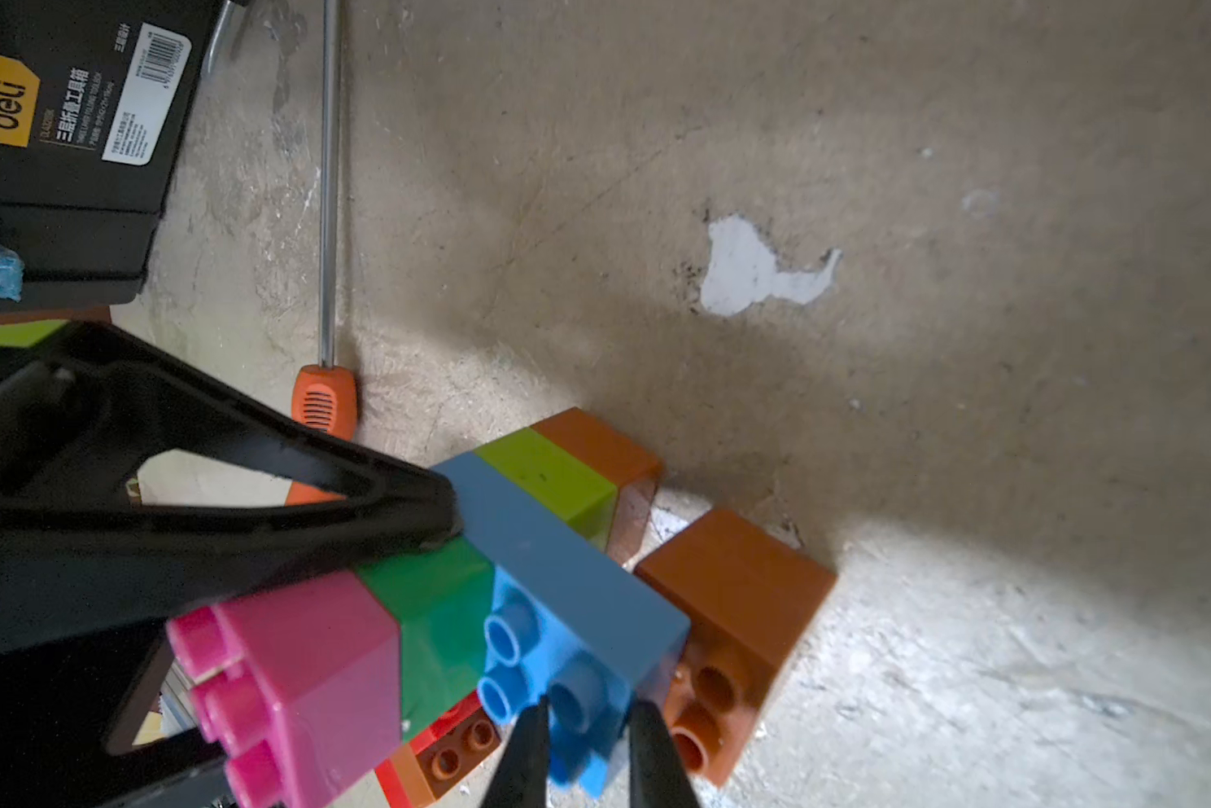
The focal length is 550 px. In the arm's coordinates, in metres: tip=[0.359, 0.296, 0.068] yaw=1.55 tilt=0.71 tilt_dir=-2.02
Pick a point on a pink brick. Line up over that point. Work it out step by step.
Pink brick: at (313, 678)
Where the gripper would land: (587, 734)
Error right in the picture ~ -0.024 m
Error up in the picture ~ 0.017 m
Picture right, in the arm's axes = (cos(yaw), sin(yaw)) = (cos(1.55), sin(1.55)) = (0.021, 1.000)
Picture up, in the arm's axes = (-sin(yaw), cos(yaw)) = (-1.000, 0.021)
Move = error right * picture right + error up * picture up = -0.024 * (0.021, 1.000) + 0.017 * (-1.000, 0.021) = (-0.018, -0.024) m
Target = tip + move = (0.359, 0.296) + (-0.018, -0.024) = (0.341, 0.272) m
Length of the move = sqrt((-0.018)**2 + (-0.024)**2) = 0.030 m
Already lined up (within 0.02 m)? 0.030 >= 0.02, so no
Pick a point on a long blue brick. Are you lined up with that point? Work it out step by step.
Long blue brick: at (566, 570)
Where the gripper would land: (587, 734)
Error right in the picture ~ -0.011 m
Error up in the picture ~ 0.022 m
Picture right, in the arm's axes = (cos(yaw), sin(yaw)) = (cos(1.55), sin(1.55)) = (0.021, 1.000)
Picture up, in the arm's axes = (-sin(yaw), cos(yaw)) = (-1.000, 0.021)
Move = error right * picture right + error up * picture up = -0.011 * (0.021, 1.000) + 0.022 * (-1.000, 0.021) = (-0.022, -0.011) m
Target = tip + move = (0.359, 0.296) + (-0.022, -0.011) = (0.337, 0.285) m
Length of the move = sqrt((-0.022)**2 + (-0.011)**2) = 0.025 m
Lined up (within 0.02 m)? 0.025 >= 0.02, so no
